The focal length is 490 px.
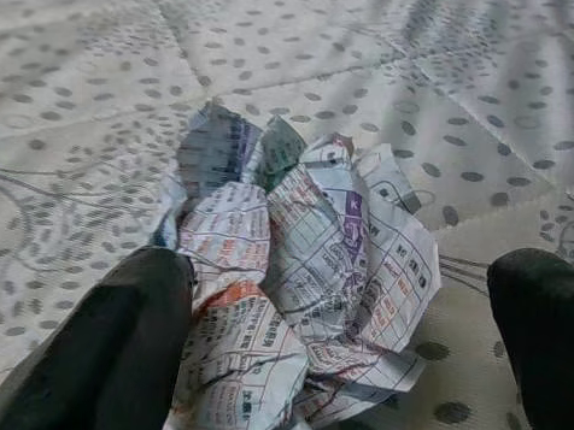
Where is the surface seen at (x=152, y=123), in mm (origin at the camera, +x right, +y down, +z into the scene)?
(-53, -36, 195)

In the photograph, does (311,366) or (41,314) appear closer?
(311,366)

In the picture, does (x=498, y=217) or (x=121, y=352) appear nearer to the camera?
(x=121, y=352)

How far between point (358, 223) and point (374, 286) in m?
0.013

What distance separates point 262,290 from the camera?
10.9cm

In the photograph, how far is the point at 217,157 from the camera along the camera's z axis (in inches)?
5.15

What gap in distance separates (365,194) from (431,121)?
0.336ft

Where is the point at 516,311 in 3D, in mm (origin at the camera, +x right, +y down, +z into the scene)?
(42, 18, 87)

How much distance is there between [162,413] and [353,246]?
48mm

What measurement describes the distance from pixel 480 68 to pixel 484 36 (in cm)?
3.1

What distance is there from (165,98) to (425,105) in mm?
108

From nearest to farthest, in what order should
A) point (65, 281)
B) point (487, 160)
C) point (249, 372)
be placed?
1. point (249, 372)
2. point (65, 281)
3. point (487, 160)

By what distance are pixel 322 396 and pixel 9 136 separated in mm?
160

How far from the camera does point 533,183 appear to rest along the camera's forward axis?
17.0 centimetres

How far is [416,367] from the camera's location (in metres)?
0.097

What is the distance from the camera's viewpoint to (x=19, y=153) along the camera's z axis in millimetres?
180

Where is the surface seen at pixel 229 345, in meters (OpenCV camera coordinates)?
(-0.011, 0.025, 0.093)

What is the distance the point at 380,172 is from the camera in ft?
0.368

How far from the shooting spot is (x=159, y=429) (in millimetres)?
78

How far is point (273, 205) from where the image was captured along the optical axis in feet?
0.372

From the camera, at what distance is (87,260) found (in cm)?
14.6

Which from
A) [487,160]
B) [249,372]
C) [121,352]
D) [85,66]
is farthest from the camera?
[85,66]
